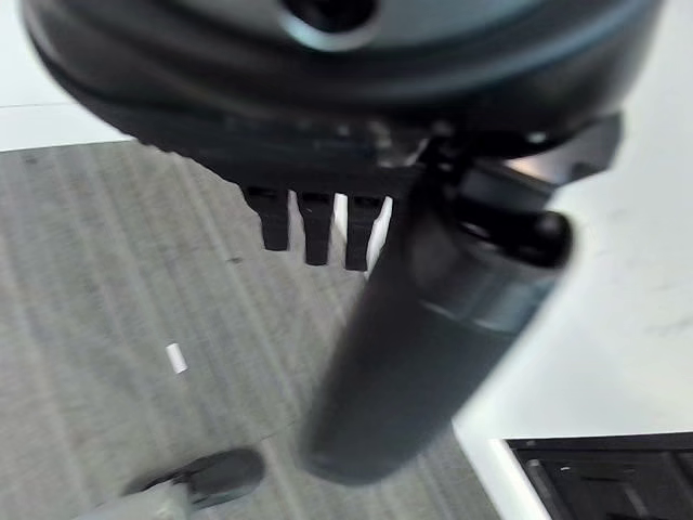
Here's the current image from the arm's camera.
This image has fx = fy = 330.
- From the camera's point of view, how much farther is the point at [231, 211] than the point at [64, 398]? Answer in inches.
- 8.4 in.
- Estimate the distance from the camera to the point at [483, 468]. Answer in inches.
- 26.6 in.
- Checking: how far is the point at [563, 299] from my camera right now? Answer in inches.
- 18.7 in.
